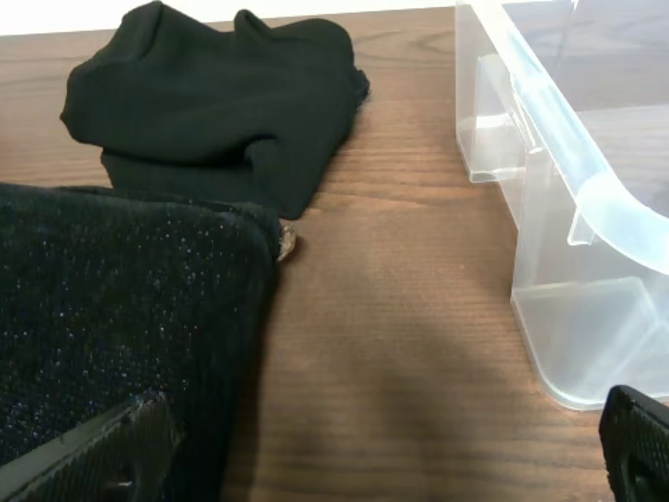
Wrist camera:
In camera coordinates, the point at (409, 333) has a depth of 24.6 cm.
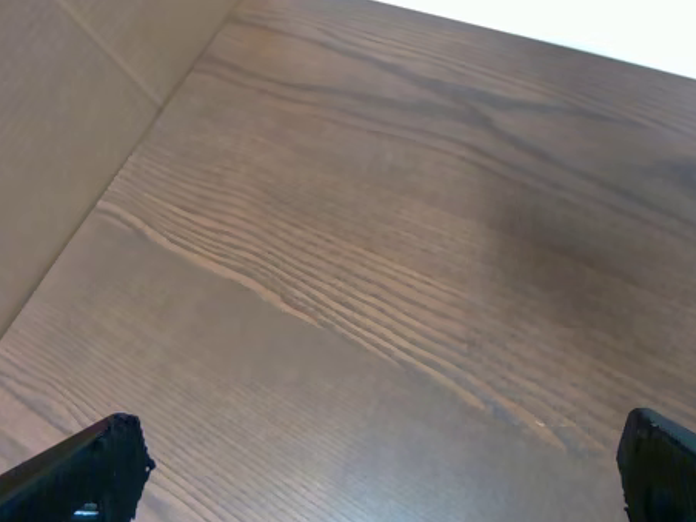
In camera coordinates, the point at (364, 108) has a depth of 51.4 cm.
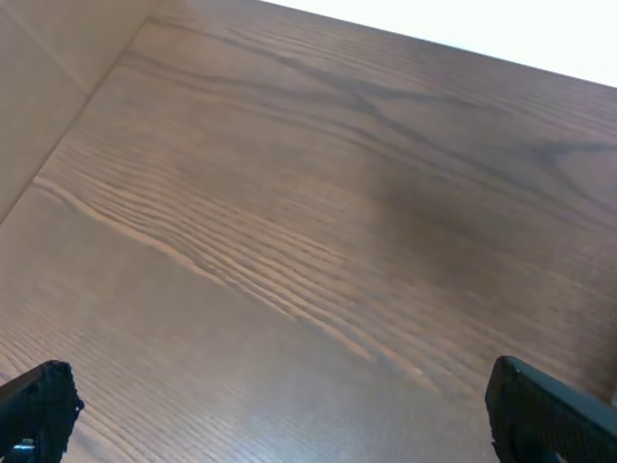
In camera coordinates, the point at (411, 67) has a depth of 50.2 cm.
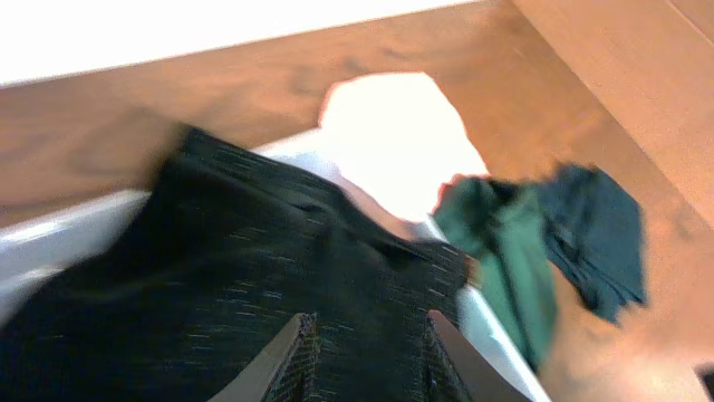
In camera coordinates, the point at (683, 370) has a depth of 47.1 cm.
